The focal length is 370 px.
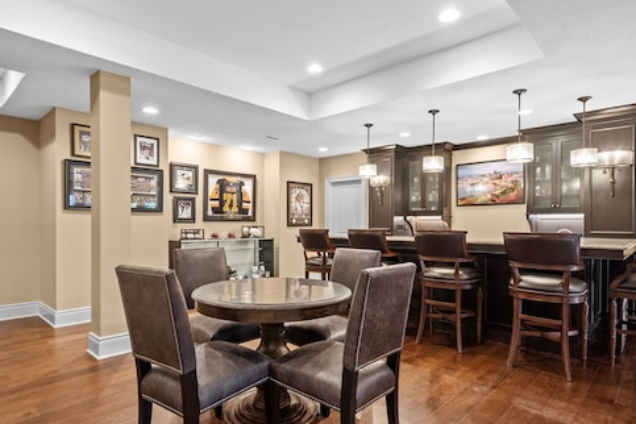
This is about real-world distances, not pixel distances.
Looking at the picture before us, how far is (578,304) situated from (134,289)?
3.29 m

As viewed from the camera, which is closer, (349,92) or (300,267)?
(349,92)

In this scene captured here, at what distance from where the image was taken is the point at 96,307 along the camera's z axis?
3295 mm

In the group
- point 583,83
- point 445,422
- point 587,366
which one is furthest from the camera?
point 583,83

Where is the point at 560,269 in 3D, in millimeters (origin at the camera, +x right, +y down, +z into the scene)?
(1761, 418, 2694)

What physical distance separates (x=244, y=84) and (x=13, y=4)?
6.32 ft

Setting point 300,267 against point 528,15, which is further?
point 300,267

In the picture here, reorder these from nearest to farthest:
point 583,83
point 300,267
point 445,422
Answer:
point 445,422, point 583,83, point 300,267

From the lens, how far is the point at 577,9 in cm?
238

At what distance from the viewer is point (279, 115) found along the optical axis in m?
4.56

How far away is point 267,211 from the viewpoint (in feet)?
23.0

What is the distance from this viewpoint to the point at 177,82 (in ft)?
11.6

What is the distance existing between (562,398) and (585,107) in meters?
3.33

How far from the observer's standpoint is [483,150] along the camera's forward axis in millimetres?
6014

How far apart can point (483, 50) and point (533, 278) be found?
198 cm

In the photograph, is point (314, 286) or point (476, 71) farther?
point (476, 71)

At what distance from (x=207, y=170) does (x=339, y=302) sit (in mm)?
4819

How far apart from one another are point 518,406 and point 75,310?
4.52 m

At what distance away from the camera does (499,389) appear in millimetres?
2552

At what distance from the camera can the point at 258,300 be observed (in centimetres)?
193

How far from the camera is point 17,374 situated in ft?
9.42

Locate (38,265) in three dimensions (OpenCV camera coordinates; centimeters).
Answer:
(-353, 68, 475)

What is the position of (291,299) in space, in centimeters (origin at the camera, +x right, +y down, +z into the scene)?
(-14, 47, 198)
